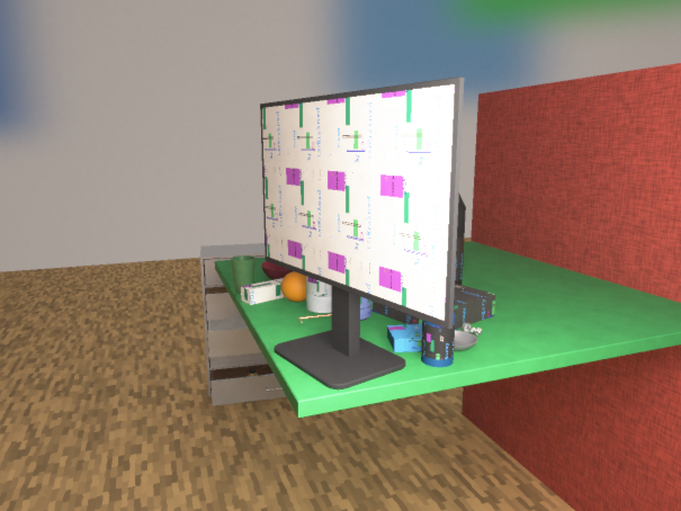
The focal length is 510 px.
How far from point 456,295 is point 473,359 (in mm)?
240

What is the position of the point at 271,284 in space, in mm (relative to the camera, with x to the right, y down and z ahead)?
(-177, 74, 1325)

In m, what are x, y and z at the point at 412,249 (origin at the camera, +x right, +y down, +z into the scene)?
(0.106, -0.009, 0.751)

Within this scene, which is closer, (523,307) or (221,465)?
(523,307)

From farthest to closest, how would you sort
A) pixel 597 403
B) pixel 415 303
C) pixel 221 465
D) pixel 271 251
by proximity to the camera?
pixel 221 465, pixel 597 403, pixel 271 251, pixel 415 303

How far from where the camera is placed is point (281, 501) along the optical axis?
174.1 cm

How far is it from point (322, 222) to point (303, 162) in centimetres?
12.3

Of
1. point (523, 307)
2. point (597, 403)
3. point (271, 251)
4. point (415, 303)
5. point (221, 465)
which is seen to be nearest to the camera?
point (415, 303)

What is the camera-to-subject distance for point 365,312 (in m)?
1.157

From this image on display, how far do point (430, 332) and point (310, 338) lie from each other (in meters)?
0.254

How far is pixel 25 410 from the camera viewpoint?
2350 mm

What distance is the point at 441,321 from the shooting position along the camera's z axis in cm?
72.1

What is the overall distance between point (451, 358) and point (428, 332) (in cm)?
6.8

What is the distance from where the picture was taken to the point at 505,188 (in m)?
1.894

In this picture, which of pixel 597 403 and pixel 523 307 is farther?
pixel 597 403

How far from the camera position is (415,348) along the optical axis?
0.985 m

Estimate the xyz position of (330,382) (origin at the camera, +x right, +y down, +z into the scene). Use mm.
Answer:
(-17, 208, 840)

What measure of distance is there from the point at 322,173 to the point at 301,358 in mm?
336

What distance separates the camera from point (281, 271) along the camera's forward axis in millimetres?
1418

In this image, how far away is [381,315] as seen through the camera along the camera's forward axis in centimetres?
119.7

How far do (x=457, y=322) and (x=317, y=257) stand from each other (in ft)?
1.173

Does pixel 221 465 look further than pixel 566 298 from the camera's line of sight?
Yes

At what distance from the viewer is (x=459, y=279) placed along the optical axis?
4.438ft
